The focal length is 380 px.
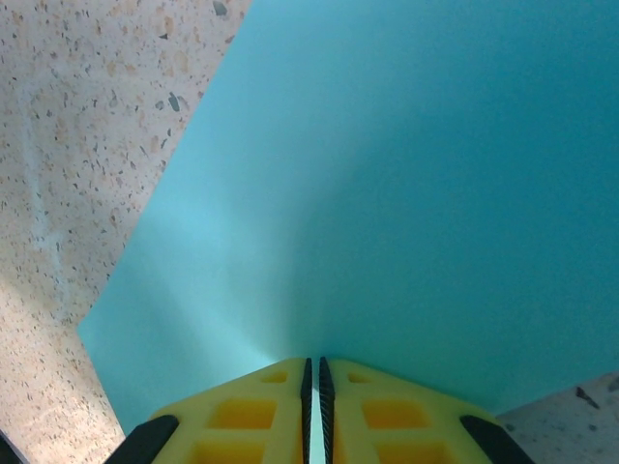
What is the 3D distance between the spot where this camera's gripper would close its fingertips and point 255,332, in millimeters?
21

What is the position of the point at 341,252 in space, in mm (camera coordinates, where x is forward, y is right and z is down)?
(81, 7, 4)

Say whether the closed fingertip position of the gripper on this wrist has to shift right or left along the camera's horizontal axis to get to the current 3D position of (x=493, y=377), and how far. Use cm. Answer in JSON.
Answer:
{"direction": "right", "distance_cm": 3.3}

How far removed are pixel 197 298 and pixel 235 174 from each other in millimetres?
42

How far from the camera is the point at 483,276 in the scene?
67 millimetres

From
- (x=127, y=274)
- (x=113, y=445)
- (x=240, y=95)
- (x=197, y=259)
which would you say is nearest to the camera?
(x=240, y=95)

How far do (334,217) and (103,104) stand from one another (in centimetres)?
8.5

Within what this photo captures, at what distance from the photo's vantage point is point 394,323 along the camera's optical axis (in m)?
0.079

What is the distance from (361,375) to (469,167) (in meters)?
0.046

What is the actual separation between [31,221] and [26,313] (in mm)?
60

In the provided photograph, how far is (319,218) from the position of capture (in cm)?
8.2

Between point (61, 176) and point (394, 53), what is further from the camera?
point (61, 176)

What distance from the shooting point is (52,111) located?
132mm

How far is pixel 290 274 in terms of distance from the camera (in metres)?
0.091

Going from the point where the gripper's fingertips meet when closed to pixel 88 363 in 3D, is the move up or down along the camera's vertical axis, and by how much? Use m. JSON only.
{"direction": "down", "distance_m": 0.022}

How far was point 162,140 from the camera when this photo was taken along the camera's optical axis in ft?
0.345

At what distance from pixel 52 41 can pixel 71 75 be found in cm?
1.3

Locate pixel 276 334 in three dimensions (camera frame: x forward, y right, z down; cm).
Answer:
(9.9, -0.9, 2.6)

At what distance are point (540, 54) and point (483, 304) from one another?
0.135ft

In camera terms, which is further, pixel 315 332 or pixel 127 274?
pixel 127 274

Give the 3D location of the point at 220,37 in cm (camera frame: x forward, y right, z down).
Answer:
(8.6, -2.1, -4.6)

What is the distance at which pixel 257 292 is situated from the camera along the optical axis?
0.323ft

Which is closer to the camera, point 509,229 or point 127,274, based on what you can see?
point 509,229

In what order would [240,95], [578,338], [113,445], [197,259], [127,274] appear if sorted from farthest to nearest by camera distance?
[113,445], [127,274], [197,259], [240,95], [578,338]

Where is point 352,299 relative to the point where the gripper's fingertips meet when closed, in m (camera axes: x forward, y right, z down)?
(-0.010, 0.008, -0.021)

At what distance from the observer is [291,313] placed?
0.307ft

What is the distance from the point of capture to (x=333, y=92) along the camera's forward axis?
7.5cm
